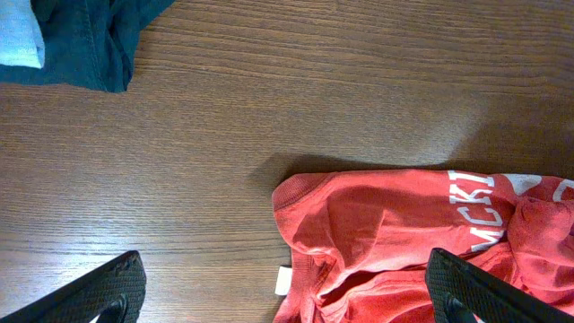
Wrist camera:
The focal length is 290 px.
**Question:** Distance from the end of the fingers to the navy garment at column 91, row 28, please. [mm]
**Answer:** 178mm.

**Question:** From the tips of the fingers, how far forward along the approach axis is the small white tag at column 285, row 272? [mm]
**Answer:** 138mm.

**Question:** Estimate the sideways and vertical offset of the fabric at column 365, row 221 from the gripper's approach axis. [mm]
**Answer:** 64mm to the right, 77mm down.

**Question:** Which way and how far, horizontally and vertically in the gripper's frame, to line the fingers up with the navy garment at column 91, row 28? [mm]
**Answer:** 116mm to the left, 68mm up.

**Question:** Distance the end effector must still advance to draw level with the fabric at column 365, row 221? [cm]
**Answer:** 12.4cm.

